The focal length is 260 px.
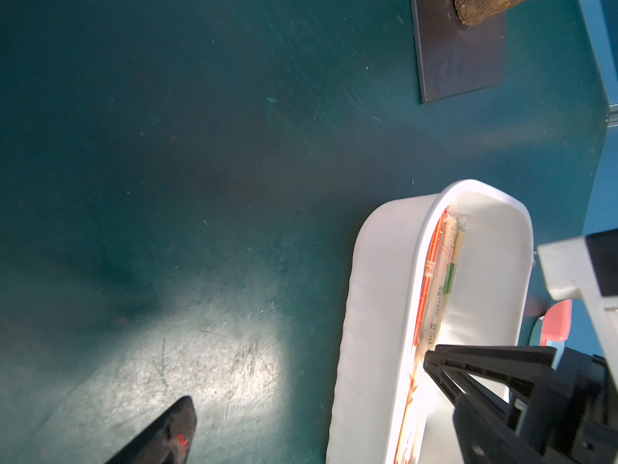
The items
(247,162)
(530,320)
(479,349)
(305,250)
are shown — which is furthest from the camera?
(530,320)

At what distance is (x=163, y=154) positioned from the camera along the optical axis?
0.119 m

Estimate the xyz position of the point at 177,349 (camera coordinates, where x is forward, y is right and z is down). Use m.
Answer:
(0.130, -0.064, 0.054)

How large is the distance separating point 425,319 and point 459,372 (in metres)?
0.043

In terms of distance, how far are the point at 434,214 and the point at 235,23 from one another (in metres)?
0.128

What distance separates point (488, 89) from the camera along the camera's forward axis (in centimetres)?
25.0

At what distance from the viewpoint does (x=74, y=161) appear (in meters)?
0.105

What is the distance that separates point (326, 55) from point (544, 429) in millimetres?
231

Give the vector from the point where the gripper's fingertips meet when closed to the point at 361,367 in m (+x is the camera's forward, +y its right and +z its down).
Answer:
(0.063, 0.026, 0.025)

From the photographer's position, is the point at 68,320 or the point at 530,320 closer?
the point at 68,320

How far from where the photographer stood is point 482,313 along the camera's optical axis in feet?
0.736

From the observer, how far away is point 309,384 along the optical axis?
6.92 inches

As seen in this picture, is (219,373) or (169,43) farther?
(219,373)

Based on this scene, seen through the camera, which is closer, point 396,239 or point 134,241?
point 134,241

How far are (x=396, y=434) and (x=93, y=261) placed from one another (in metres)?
0.160

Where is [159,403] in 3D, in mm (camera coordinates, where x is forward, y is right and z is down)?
(129, -73, 79)

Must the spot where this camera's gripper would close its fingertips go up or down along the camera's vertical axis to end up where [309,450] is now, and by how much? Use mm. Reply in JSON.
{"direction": "down", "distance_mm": 94}

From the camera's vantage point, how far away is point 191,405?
0.296ft

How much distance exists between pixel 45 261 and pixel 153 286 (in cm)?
3.6

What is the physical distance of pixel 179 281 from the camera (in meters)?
0.128

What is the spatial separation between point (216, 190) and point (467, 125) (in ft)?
0.768

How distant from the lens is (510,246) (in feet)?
0.658

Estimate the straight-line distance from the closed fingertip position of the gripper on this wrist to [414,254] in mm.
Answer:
70

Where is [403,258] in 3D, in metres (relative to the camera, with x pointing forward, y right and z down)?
(0.130, 0.049, 0.013)

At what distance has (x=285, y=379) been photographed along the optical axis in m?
0.165

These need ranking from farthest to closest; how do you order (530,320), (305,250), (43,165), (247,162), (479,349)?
1. (530,320)
2. (479,349)
3. (305,250)
4. (247,162)
5. (43,165)

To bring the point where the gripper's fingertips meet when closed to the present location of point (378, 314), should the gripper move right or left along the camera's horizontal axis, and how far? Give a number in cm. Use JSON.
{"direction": "right", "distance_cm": 3.4}
